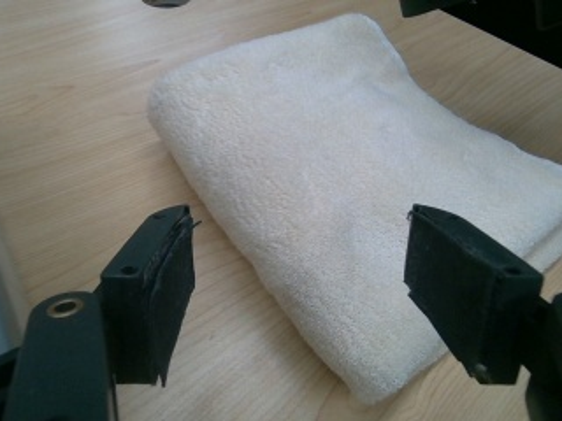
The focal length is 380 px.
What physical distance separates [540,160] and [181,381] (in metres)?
0.218

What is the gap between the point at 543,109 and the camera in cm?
32.3

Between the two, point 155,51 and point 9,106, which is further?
point 155,51

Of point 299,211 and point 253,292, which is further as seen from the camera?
point 253,292

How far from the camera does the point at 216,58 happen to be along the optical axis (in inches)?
8.74

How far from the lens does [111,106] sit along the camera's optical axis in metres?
0.266

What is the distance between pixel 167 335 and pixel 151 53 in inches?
11.68

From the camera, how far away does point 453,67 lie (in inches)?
13.83

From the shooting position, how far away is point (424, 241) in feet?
0.311

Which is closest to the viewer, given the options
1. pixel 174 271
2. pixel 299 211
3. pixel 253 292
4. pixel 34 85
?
pixel 174 271

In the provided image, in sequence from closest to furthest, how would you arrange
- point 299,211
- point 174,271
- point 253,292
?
point 174,271
point 299,211
point 253,292

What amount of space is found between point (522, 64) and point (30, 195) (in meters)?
0.424

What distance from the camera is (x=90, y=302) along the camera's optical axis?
0.213 feet

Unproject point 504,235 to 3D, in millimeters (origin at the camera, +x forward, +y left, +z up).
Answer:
(185, -105, -12)

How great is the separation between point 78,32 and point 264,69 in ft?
0.687

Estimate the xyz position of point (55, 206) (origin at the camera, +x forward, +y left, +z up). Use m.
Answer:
(0.208, 0.128, 0.002)

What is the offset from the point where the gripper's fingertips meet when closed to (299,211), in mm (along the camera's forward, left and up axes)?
(51, -4, 7)

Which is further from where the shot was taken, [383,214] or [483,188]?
[483,188]

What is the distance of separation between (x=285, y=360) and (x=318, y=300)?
39 mm

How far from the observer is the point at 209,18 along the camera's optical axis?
36.2cm

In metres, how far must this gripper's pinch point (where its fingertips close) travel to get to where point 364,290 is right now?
0.055

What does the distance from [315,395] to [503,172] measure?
0.486ft

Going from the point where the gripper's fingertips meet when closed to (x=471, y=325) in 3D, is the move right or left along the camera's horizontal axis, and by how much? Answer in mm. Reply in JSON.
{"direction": "right", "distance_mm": 34}

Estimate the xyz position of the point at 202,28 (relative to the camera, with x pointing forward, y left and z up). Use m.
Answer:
(0.348, 0.073, 0.168)

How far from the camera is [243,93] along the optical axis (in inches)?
8.12

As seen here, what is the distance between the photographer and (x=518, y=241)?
185 mm

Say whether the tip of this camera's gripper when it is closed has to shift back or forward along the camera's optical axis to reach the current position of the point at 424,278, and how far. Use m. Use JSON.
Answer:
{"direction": "back", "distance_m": 0.019}
